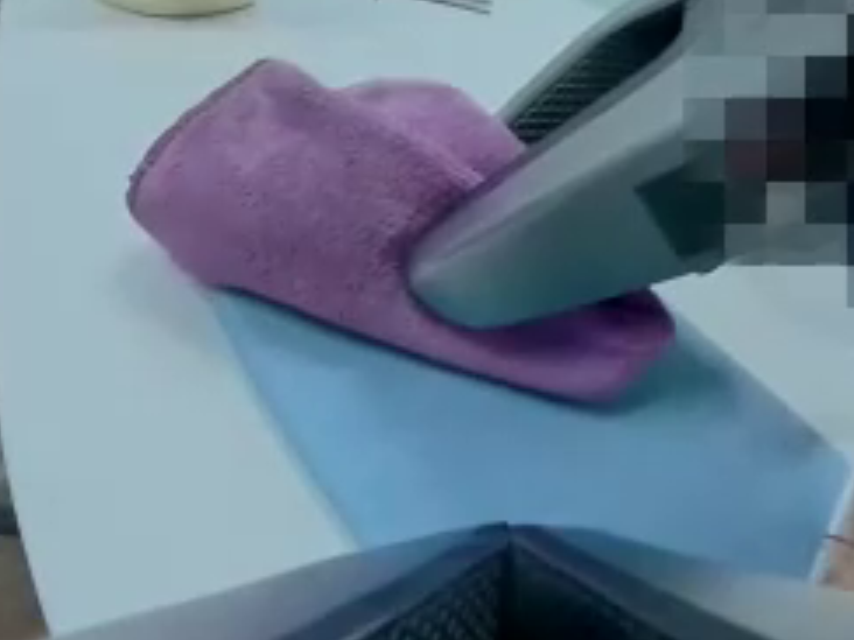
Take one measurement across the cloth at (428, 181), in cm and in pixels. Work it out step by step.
Real size ≈ 7.1 cm
Edge pixels: (372, 344), (460, 93)
Size in the image = √((460 - 372)² + (344 - 93)²) = 266 px
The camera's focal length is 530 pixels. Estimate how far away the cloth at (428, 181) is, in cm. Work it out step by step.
Distance = focal length × real size / size in the image = 530 × 7.1 / 266 = 14.1 cm
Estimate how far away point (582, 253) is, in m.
0.116
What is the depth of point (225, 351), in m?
0.137
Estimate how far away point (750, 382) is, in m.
0.195
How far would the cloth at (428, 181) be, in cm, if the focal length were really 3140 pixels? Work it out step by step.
Distance = focal length × real size / size in the image = 3140 × 7.1 / 266 = 83.8 cm
